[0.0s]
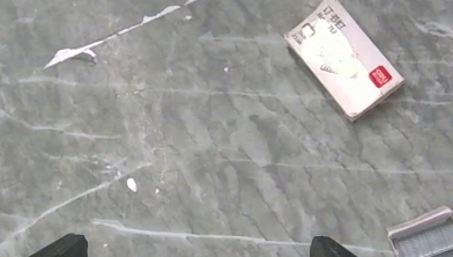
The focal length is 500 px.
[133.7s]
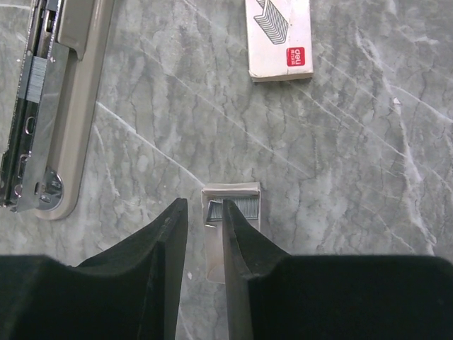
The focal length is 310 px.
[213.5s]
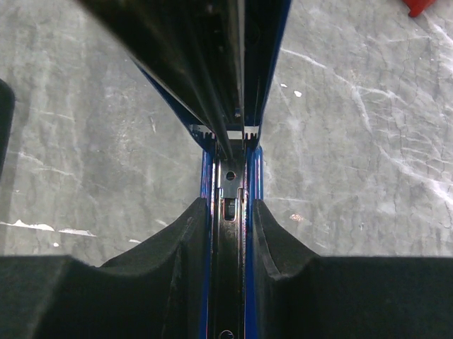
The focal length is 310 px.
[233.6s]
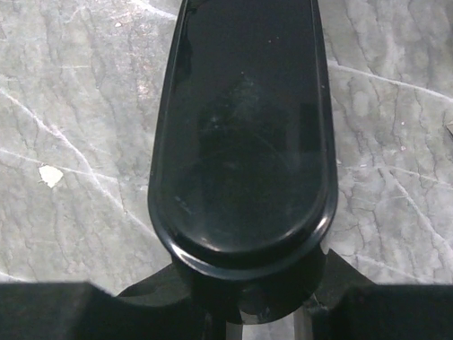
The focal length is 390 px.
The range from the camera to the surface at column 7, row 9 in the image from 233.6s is 6.9 inches.
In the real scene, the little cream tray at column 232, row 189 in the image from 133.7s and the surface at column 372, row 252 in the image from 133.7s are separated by 3.2 inches, point to point.
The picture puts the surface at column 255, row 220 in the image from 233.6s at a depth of 2.4 inches.
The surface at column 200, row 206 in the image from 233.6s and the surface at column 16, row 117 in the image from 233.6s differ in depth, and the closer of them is the surface at column 200, row 206 in the image from 233.6s.
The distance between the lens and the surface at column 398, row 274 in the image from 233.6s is 6.2 inches.
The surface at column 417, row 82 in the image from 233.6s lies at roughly 6.0 inches from the camera.
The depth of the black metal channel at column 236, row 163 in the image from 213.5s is 5.3 inches.
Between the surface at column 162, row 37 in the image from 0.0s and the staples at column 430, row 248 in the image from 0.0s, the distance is 7.0 inches.
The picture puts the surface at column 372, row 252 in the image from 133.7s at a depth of 6.6 inches.
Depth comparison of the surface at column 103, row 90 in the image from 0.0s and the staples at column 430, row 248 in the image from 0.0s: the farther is the surface at column 103, row 90 in the image from 0.0s.
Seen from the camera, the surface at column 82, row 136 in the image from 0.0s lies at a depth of 11.4 inches.
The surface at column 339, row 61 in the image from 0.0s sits 9.5 inches from the camera.
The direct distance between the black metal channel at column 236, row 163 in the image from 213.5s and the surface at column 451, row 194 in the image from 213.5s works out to 5.5 inches.
